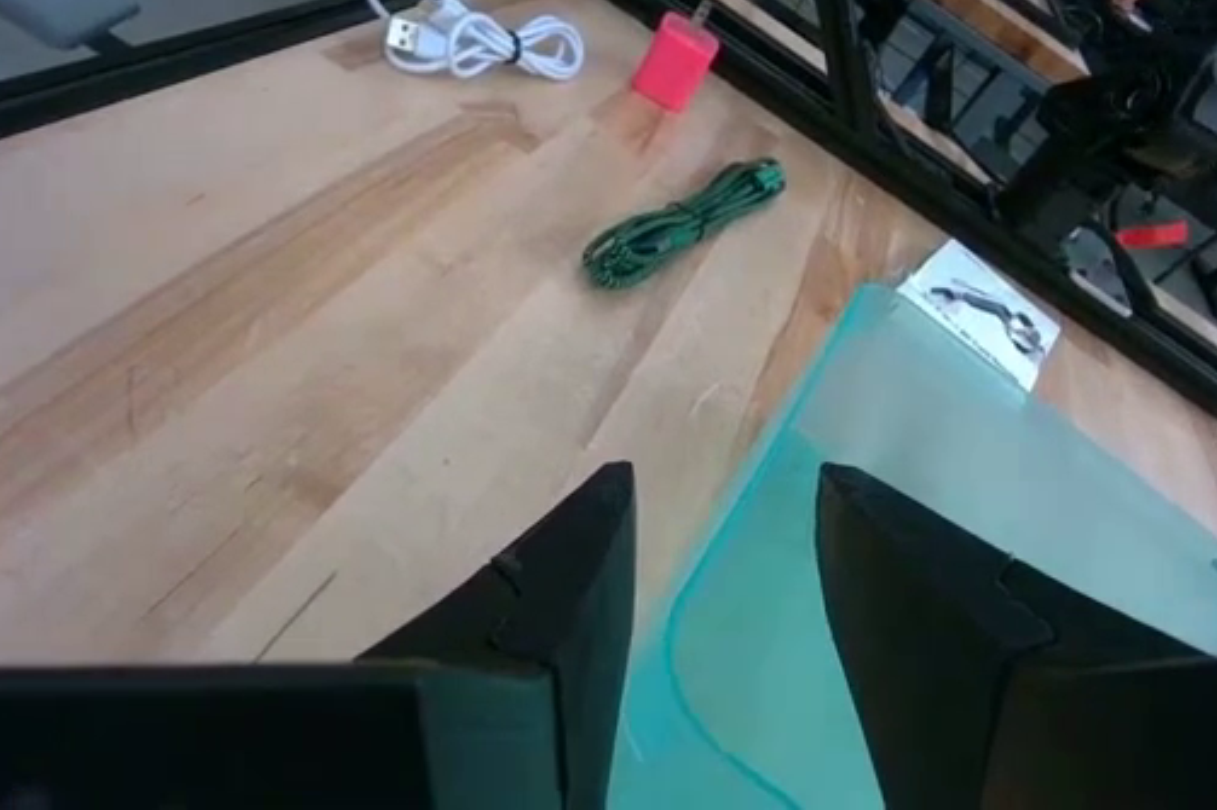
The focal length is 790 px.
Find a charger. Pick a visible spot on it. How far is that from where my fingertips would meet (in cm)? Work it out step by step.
Where the fingertips would meet: pixel (743, 504), depth ≈ 10.9 cm
Charger: pixel (446, 37), depth ≈ 34.6 cm
Ahead = object depth − fingertip depth = 34.6 − 10.9 = 23.7 cm
Right of the fingertips ≈ -10.7 cm
Down from the fingertips ≈ -16.5 cm
Total distance = √(ahead² + right² + down²) = √(23.7² + (-10.7)² + (-16.5)²) = 30.8 cm
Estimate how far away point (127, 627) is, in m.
0.161
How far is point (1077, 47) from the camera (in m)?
1.308
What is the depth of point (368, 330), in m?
0.241
